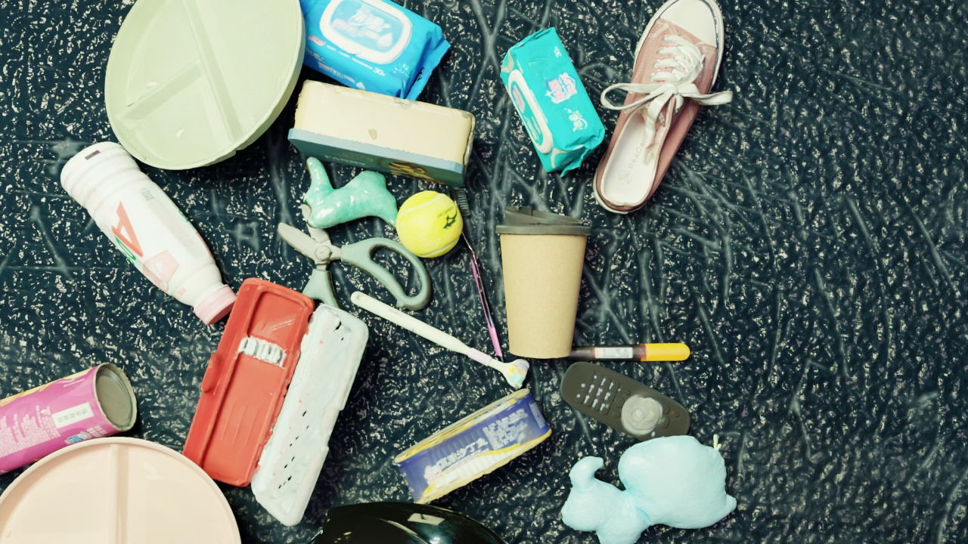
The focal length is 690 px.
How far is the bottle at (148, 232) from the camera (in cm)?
67.5
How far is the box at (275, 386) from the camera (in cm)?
66.2
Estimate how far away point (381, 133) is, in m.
0.644
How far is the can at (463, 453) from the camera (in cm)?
66.6
